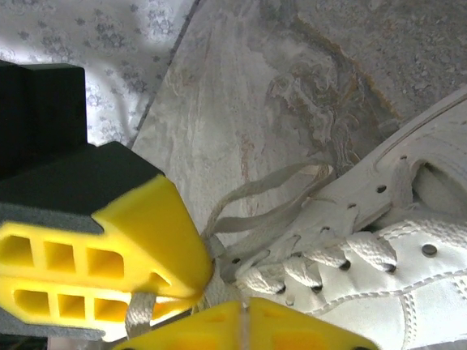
Measure how far the white shoe is from the gripper's fingertips. [meters] No need to be exact. Reply in plain English.
That's about 0.06 metres.
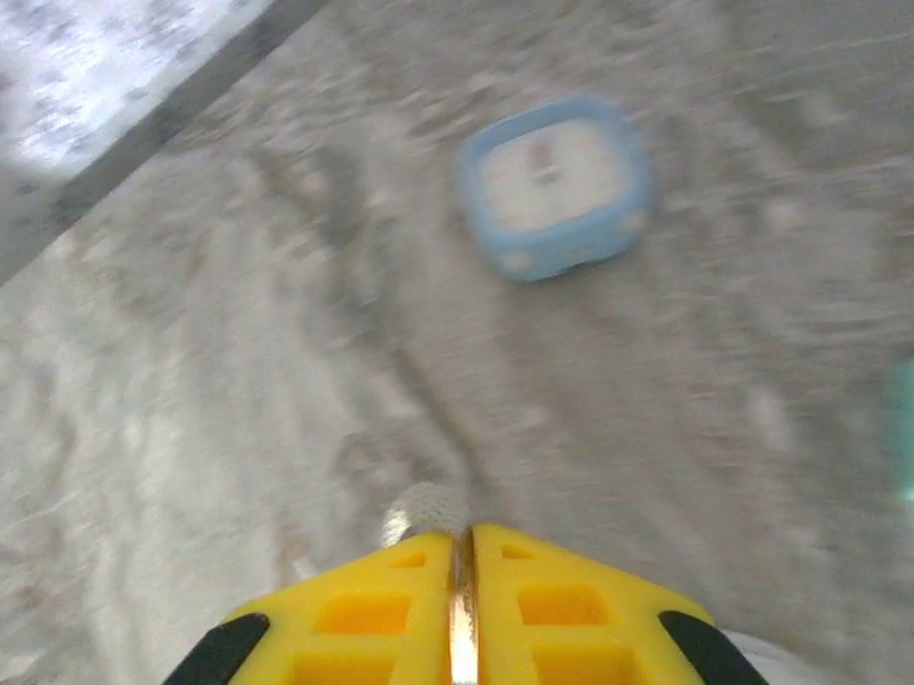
Measure how far the small blue clock is from the gripper's fingertips. [meters] No need to be exact. Reply in plain English.
That's about 0.25 metres.
